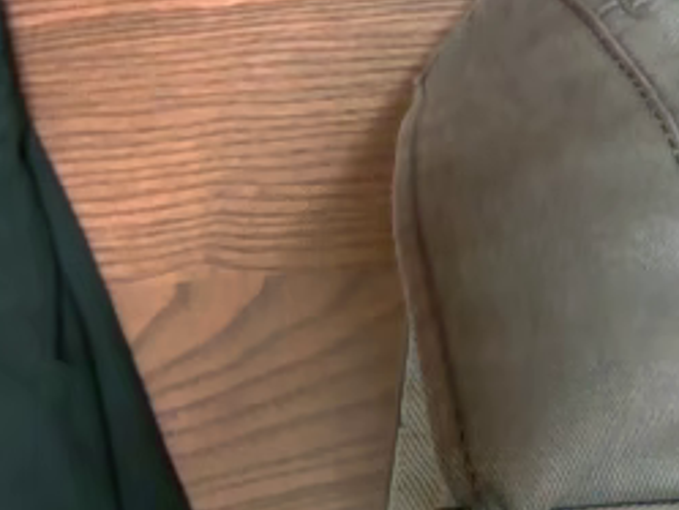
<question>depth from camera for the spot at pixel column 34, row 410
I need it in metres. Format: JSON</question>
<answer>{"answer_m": 0.315}</answer>
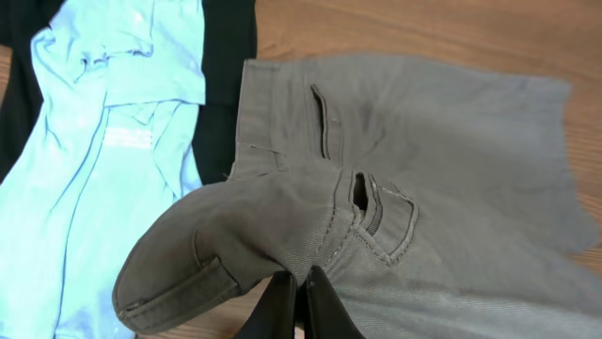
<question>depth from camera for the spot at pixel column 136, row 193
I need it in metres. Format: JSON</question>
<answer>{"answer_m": 0.371}</answer>
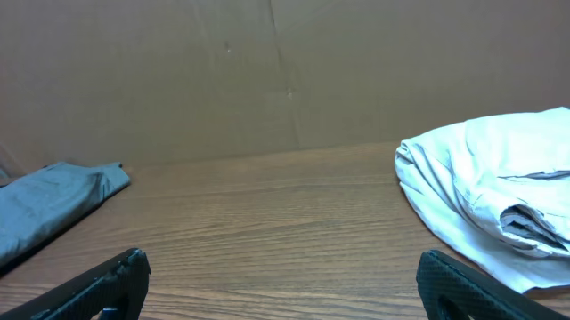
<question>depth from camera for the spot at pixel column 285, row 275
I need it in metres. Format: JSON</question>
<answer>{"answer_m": 0.333}</answer>
